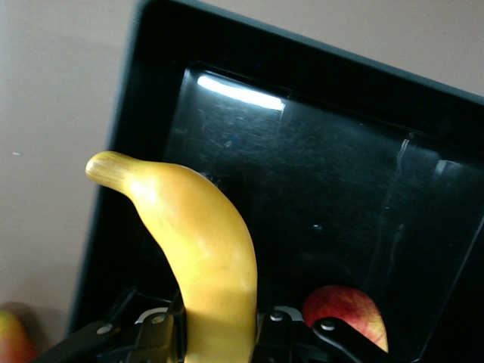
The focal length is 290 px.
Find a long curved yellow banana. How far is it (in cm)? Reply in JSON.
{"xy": [200, 232], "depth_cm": 12.9}
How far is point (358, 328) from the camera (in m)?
0.218
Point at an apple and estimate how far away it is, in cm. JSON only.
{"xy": [345, 302], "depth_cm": 23.4}
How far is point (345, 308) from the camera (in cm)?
22.9
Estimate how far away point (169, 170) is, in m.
0.142
